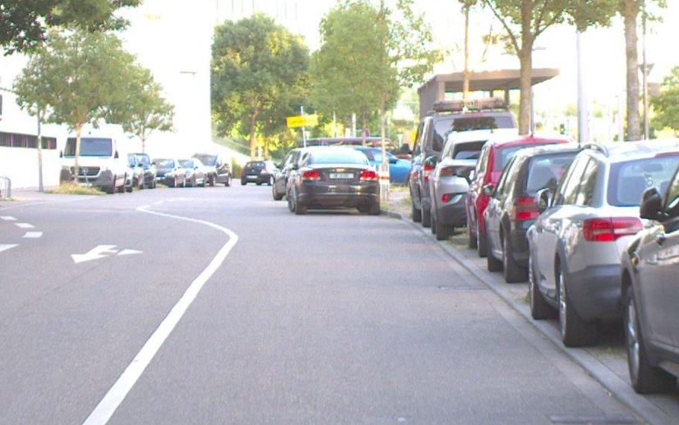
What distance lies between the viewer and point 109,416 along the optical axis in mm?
14293

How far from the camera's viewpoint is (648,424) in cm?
1408

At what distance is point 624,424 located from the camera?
14158 mm

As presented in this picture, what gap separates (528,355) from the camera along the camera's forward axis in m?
18.3

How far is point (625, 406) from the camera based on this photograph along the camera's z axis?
15.0 meters

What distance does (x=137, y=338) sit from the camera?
63.0ft

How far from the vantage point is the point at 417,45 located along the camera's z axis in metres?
75.6

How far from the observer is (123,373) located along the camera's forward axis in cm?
1673

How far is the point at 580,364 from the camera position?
696 inches
